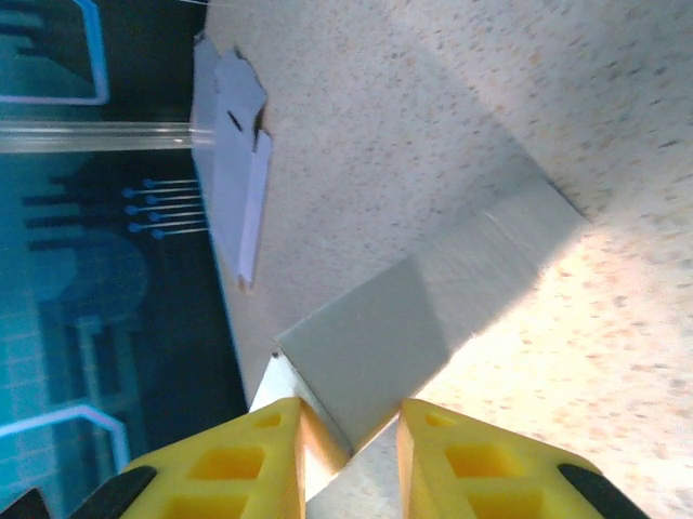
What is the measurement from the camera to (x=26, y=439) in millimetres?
649

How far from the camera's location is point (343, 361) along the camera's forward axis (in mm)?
89

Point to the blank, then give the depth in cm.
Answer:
[233,162], 57.0 cm

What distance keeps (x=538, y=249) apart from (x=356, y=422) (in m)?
0.083

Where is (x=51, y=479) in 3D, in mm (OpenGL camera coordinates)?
(-457, -333, -647)

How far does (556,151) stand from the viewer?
16.6cm

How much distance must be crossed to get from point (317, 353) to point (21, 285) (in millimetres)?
822

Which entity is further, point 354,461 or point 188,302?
point 188,302

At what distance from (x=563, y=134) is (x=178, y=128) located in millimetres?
871

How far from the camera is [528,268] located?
0.125m

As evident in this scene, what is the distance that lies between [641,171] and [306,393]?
0.433 ft

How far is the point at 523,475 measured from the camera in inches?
2.39

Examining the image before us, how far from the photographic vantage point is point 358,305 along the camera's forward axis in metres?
0.098

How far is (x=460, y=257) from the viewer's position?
0.385 feet

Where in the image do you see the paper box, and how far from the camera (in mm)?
[375, 351], 92 mm

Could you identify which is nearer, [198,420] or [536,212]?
[536,212]

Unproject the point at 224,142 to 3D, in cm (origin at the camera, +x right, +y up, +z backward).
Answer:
(-17.3, 17.1, -59.3)

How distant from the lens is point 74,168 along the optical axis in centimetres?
79.7

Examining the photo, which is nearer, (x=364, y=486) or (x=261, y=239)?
(x=364, y=486)
